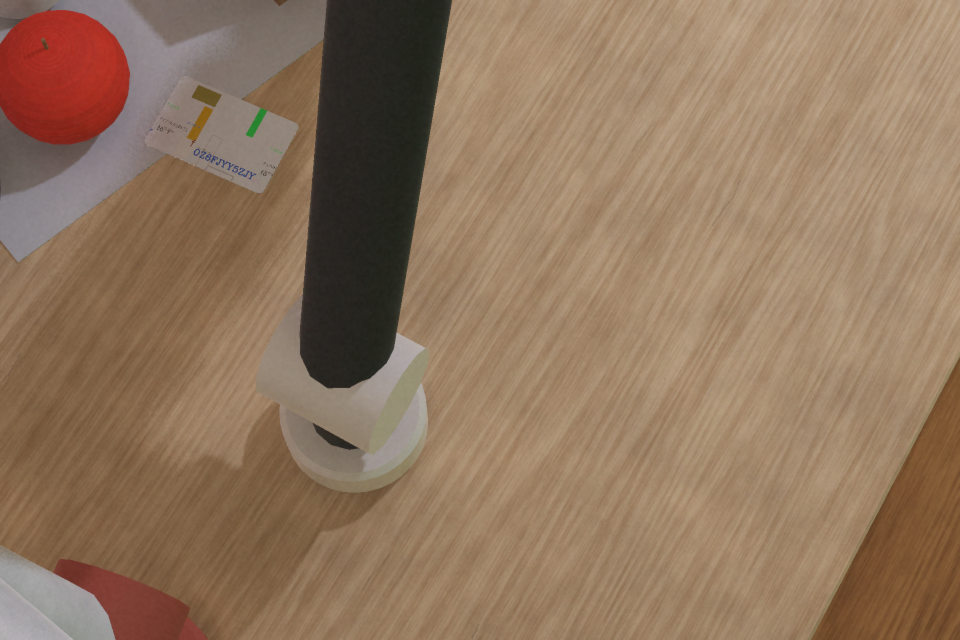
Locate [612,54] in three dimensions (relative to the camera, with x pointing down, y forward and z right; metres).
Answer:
(-0.174, 1.146, 0.087)

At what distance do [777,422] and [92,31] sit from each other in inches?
18.98

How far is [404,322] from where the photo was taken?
3.560ft

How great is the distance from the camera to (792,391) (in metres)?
1.069

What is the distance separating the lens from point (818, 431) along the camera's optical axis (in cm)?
106.0

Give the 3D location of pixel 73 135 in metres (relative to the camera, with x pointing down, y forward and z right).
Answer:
(-0.114, 1.084, -0.251)

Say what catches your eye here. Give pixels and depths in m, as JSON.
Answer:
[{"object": "card", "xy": [221, 134], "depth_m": 1.126}]

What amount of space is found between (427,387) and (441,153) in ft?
0.515

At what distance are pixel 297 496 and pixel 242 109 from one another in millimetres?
259

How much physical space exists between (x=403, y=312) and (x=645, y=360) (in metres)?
0.152

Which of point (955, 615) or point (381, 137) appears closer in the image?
point (381, 137)

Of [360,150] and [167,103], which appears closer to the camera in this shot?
[360,150]

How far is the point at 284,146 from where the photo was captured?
1.123 metres

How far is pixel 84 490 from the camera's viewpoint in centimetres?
105.0

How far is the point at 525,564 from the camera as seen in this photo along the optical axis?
3.393ft

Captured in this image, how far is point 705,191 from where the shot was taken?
3.653 feet

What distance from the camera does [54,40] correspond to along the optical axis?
3.488ft

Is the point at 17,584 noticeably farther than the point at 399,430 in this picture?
No
